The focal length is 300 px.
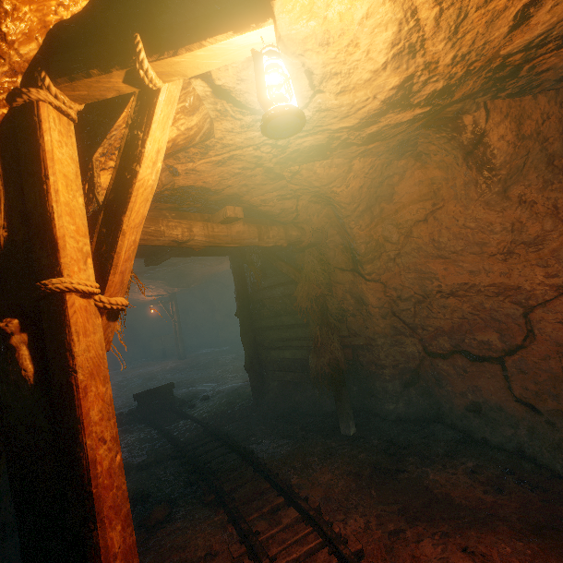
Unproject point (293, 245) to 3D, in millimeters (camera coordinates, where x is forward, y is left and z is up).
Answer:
(5504, -238, 664)

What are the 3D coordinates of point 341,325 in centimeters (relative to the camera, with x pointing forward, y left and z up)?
(587, -121, -87)

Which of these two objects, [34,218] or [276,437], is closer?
[34,218]

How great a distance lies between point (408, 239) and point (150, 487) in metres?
6.06

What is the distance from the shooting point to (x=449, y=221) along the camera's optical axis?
4.40 metres

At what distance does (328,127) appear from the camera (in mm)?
3272

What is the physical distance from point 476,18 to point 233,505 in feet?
18.4

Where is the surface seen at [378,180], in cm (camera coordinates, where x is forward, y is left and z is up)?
(469, -156, 162)

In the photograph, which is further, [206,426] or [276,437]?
[206,426]

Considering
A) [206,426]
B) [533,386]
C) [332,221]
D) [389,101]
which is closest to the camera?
[389,101]

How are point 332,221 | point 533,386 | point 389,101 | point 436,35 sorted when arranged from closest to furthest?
1. point 436,35
2. point 389,101
3. point 533,386
4. point 332,221

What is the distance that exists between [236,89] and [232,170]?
1.44 m

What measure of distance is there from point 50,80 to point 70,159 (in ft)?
1.27

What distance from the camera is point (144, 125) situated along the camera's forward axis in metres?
1.72

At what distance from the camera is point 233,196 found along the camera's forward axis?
4.81 metres

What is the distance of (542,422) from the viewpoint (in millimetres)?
3815

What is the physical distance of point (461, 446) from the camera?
4596 millimetres

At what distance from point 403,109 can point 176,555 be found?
5462 mm

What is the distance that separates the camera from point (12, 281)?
1.55 m

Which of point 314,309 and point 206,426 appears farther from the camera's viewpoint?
point 206,426

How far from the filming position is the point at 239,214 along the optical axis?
4.35 metres

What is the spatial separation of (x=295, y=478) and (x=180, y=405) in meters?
6.12

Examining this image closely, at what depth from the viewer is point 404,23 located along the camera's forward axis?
203 cm
